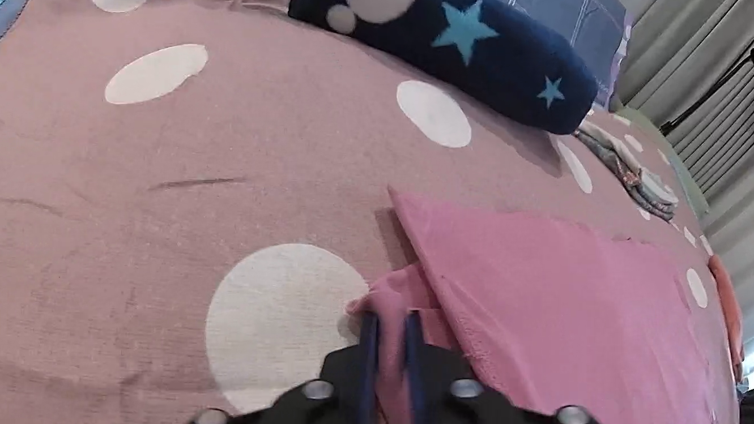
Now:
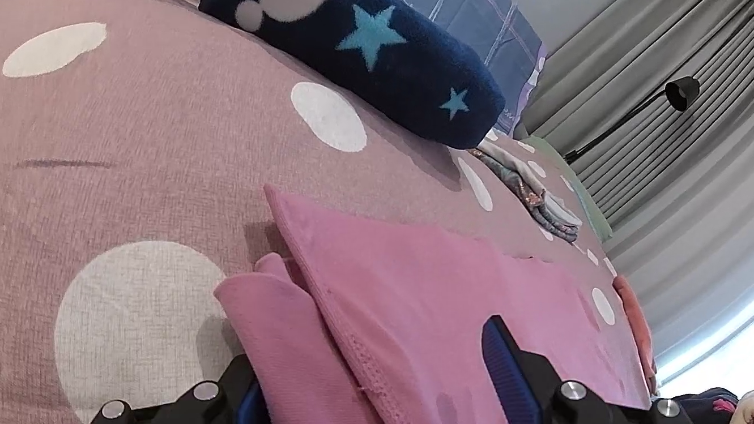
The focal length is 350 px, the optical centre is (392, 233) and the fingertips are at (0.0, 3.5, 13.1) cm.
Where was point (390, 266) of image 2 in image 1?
[501, 257]
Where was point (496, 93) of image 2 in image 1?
[589, 79]
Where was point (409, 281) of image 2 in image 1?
[518, 270]
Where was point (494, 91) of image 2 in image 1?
[587, 78]
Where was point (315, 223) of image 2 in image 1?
[432, 218]
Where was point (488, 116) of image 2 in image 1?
[583, 104]
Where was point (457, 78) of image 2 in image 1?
[550, 67]
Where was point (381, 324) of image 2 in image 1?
[488, 308]
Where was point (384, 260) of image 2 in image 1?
[496, 252]
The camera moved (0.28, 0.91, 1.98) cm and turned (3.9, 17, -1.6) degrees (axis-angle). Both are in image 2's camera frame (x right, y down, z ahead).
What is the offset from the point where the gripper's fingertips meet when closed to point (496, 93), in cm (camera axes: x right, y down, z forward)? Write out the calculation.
Same point in image 1: (589, 79)
Lens distortion: too large to triangulate
Estimated depth ~ 29.5 cm
Right of the camera ~ 9.6 cm
Down from the camera ~ -13.0 cm
Offset = (right, down, depth) - fingertips = (9.6, -13.0, 29.5) - (0.0, 3.5, 13.1) = (9.6, -16.5, 16.4) cm
Would closing now pinch that exact spot? no
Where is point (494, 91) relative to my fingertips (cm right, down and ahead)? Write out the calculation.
Same point in image 1: (587, 78)
Lens distortion: too large to triangulate
Estimated depth ~ 29.4 cm
Right of the camera ~ 9.4 cm
Down from the camera ~ -13.1 cm
Offset = (right, down, depth) - fingertips = (9.4, -13.1, 29.4) - (0.0, 3.5, 13.1) = (9.4, -16.6, 16.3) cm
Would closing now pinch that exact spot? no
